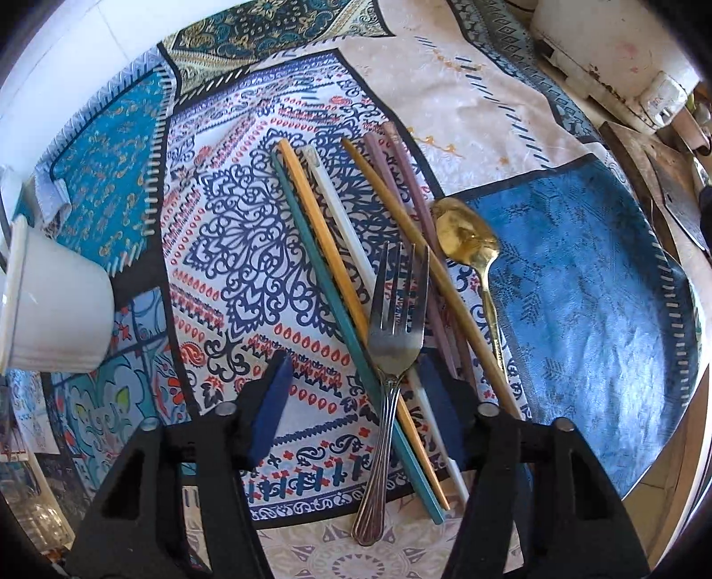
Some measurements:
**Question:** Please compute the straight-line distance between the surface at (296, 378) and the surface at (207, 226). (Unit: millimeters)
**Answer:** approximately 104mm

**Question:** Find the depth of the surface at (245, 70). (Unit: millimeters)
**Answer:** approximately 191mm

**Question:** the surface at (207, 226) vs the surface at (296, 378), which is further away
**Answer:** the surface at (207, 226)

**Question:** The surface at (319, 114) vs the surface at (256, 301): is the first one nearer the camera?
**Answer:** no

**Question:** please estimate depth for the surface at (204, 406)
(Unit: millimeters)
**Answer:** approximately 121mm

